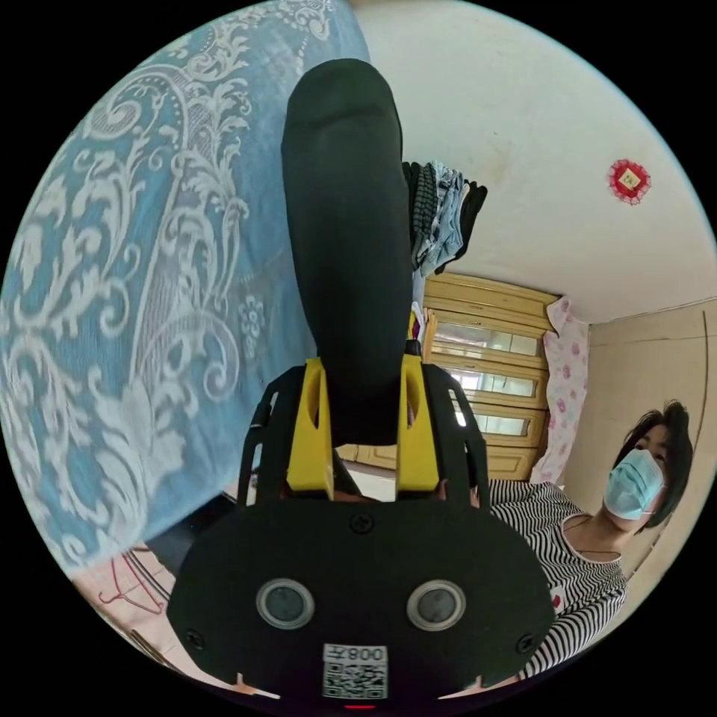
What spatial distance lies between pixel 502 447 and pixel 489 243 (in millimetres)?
2178

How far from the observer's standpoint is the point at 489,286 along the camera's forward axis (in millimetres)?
2013

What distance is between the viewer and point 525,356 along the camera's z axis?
6.495 ft

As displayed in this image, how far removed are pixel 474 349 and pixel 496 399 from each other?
2.063ft

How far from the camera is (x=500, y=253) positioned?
1535 mm

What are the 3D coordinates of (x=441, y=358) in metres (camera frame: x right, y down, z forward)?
(0.861, -0.068, 2.176)

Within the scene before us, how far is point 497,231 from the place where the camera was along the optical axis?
1.26m

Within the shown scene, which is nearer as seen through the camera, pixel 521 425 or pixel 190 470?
pixel 190 470

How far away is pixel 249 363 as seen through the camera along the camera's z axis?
0.731 feet

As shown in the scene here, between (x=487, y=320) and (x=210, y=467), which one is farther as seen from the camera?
(x=487, y=320)

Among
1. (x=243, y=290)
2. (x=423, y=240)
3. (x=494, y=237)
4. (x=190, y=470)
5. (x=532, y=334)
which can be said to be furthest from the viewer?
(x=532, y=334)

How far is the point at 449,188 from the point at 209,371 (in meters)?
1.17

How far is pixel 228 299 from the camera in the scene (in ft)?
0.61

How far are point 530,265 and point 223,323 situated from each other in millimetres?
2453

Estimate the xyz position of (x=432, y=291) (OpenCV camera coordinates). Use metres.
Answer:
(0.777, -0.791, 2.133)

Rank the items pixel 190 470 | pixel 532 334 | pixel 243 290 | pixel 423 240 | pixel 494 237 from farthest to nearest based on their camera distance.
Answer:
pixel 532 334, pixel 494 237, pixel 423 240, pixel 243 290, pixel 190 470

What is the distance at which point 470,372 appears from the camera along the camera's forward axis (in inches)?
83.36

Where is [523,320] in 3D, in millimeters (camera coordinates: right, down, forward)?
(1861, -506, 1945)

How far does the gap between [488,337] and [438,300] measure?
69.3cm

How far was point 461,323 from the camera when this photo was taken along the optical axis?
2.09m

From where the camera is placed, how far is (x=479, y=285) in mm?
2035

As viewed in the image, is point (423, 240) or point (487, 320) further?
point (487, 320)
